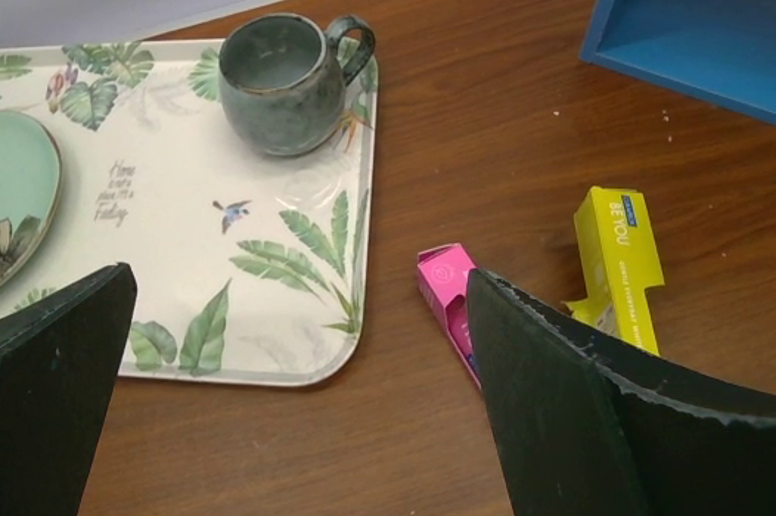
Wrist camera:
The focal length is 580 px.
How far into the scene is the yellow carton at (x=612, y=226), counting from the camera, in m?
0.33

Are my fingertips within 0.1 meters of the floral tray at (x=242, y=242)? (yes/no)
no

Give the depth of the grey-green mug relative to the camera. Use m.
0.41

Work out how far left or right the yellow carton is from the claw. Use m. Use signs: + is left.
-0.18

